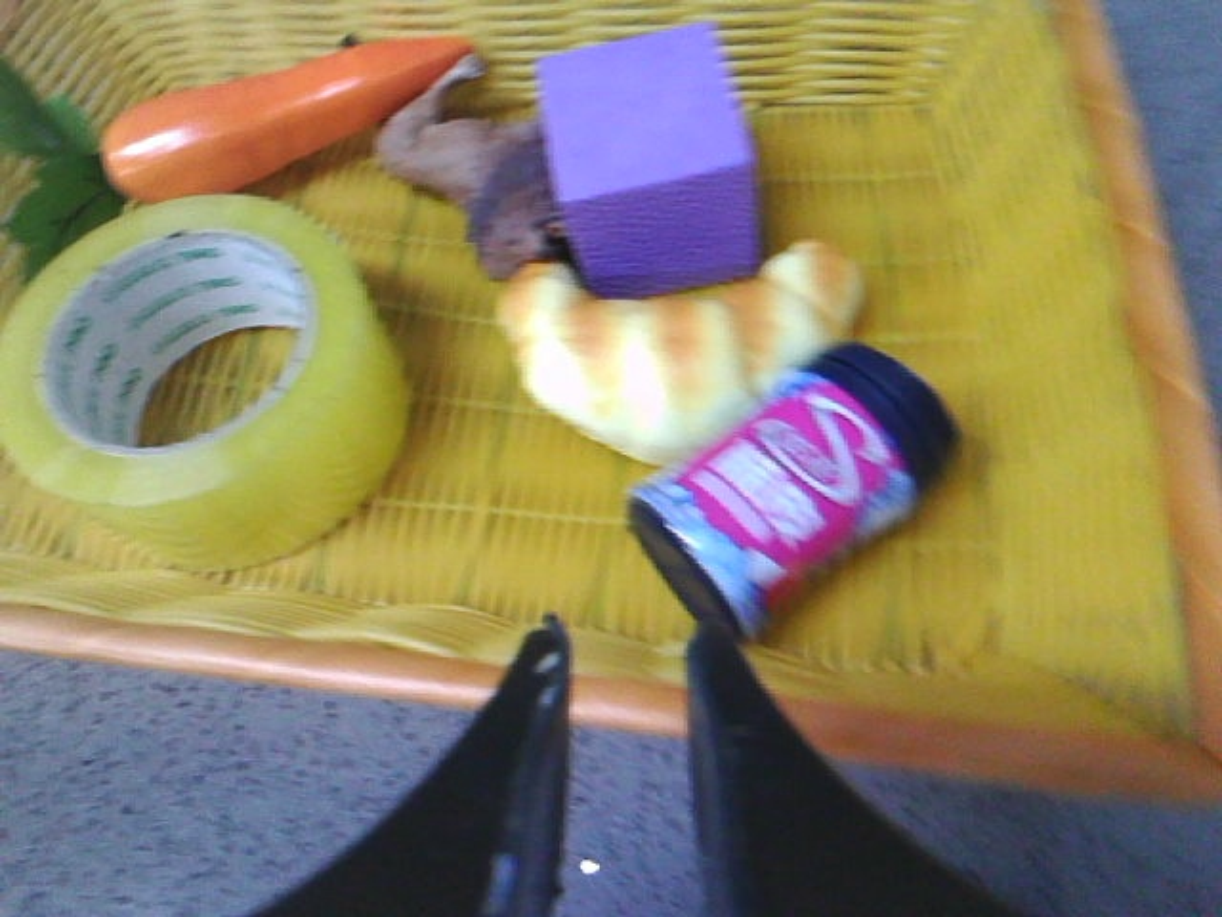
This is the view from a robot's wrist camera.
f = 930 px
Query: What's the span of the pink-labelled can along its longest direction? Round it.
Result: about 0.08 m
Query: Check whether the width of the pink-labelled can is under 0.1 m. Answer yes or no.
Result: yes
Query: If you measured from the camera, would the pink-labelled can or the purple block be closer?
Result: the pink-labelled can
